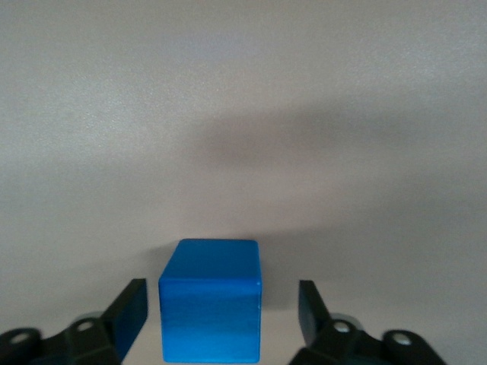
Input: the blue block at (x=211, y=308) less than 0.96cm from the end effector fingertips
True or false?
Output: false
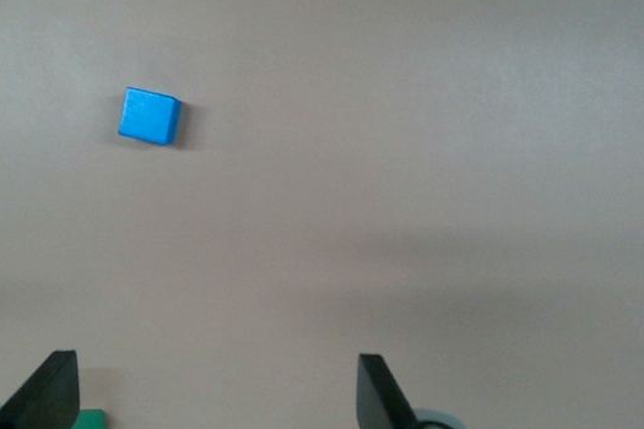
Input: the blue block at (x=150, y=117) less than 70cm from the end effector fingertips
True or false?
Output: true
